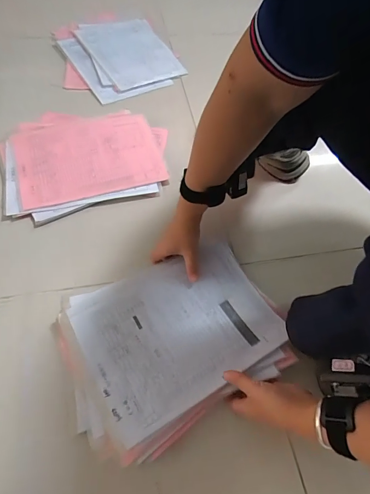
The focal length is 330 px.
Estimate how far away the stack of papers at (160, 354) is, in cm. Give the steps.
Edges: (76, 401), (284, 322)
True size ≈ 35.6 cm
Apparent size = √((284 − 76)² + (401 − 322)²) = 222 px
Distance = focal length × true size ÷ apparent size = 330 × 35.6 ÷ 222 = 52.9 cm
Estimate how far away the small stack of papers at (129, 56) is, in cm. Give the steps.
Edges: (80, 24), (135, 96)
True size ≈ 26.1 cm
Apparent size = √((135 − 80)² + (96 − 24)²) = 91 px
Distance = focal length × true size ÷ apparent size = 330 × 26.1 ÷ 91 = 94.6 cm
